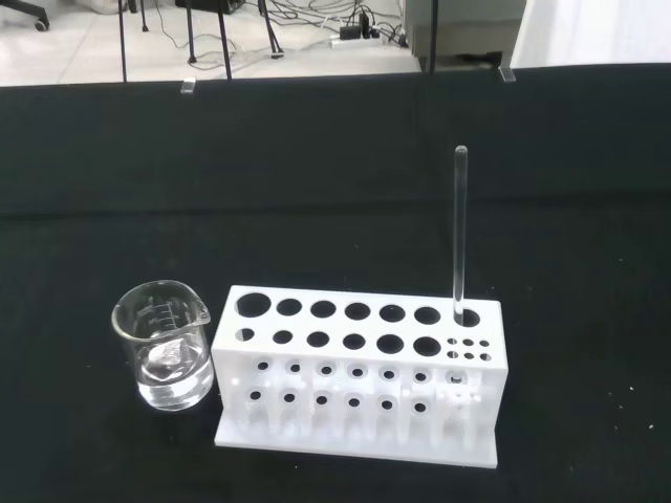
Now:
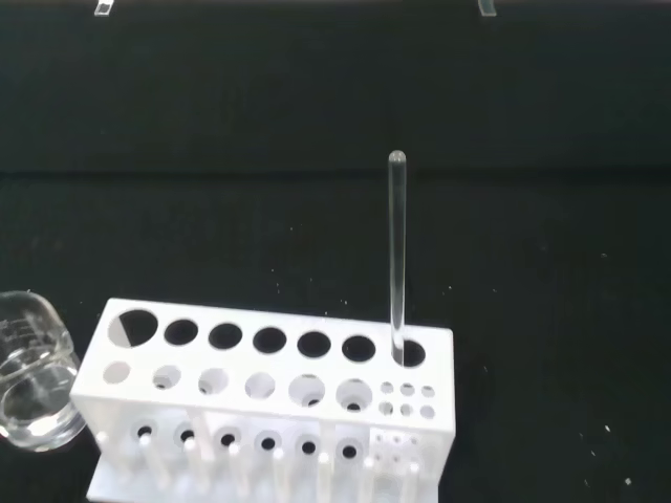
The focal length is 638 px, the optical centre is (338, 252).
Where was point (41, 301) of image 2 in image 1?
[186, 287]
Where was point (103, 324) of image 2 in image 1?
[230, 302]
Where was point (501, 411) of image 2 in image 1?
[542, 378]
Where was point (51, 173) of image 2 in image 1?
[159, 211]
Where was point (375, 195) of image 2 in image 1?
[424, 220]
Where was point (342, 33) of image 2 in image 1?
[385, 98]
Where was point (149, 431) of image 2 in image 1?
[259, 394]
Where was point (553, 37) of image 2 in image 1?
[564, 95]
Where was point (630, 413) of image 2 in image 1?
[649, 378]
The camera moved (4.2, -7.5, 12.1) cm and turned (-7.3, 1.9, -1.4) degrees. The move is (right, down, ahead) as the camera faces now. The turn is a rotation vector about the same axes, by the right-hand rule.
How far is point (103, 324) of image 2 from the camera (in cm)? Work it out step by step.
Same point in image 1: (230, 302)
Lens distortion: small
With the camera's turn undone = (230, 302) rotated by (7.3, -1.9, 1.4) degrees = (208, 218)
Shift in y = 218 − 324 = -106 px
Pixels from centre = 218 − 252 = -34 px
Depth = (focal length × move down − pixels from centre × move ahead) ÷ shift = (638 × (-7.5) − (-34) × 12.1) ÷ (-106) = (-4785 − (-411.4)) ÷ (-106) = -4373.6 ÷ (-106) = 41.3 cm
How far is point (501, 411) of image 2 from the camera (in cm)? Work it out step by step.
Same point in image 1: (542, 378)
Lens distortion: small
With the camera's turn undone = (542, 378) rotated by (7.3, -1.9, 1.4) degrees = (514, 299)
Shift in y = 299 − 411 = -112 px
Pixels from centre = 299 − 252 = 47 px
Depth = (focal length × move down − pixels from centre × move ahead) ÷ shift = (638 × (-7.5) − 47 × 12.1) ÷ (-112) = (-4785 − 568.7) ÷ (-112) = -5353.7 ÷ (-112) = 47.8 cm
